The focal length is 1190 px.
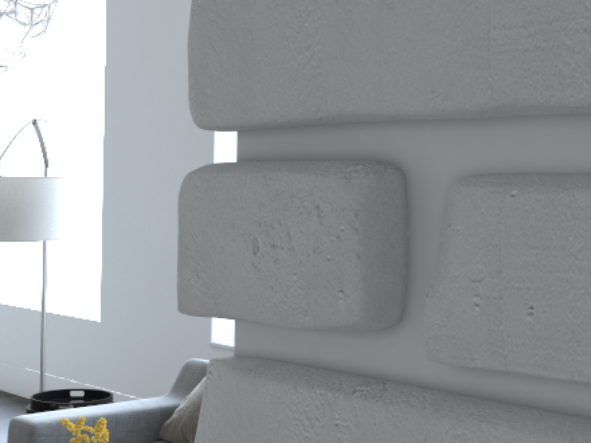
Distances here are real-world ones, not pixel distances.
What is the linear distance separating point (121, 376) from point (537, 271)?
7.00 m

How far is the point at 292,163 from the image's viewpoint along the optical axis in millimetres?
457

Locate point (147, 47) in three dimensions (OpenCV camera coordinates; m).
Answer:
(-0.87, -1.03, 6.98)

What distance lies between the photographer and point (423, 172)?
0.42 m

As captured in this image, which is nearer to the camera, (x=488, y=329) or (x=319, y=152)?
(x=488, y=329)

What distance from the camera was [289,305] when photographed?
17.4 inches

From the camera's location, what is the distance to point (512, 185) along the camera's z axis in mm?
379

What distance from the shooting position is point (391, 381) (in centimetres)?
43

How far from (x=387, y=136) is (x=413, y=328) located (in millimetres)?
70

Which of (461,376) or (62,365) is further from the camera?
(62,365)

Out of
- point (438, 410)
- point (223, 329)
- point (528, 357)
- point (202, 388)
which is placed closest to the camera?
point (528, 357)

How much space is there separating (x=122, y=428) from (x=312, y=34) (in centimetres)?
457

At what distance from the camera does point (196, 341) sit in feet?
21.7

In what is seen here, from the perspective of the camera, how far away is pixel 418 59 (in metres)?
0.40

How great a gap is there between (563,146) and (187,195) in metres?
0.18

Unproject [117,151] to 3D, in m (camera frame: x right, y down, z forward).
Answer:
(-1.08, -0.43, 7.24)

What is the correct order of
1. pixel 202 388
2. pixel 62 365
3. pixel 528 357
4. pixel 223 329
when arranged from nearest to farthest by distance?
pixel 528 357, pixel 202 388, pixel 223 329, pixel 62 365

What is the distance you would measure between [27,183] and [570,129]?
348 cm

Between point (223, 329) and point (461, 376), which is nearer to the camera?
point (461, 376)

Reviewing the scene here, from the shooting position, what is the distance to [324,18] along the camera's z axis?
433mm

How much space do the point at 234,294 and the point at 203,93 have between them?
3.4 inches

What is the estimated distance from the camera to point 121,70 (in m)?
7.21

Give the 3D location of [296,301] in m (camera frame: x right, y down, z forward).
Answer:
(0.00, 0.03, 0.44)
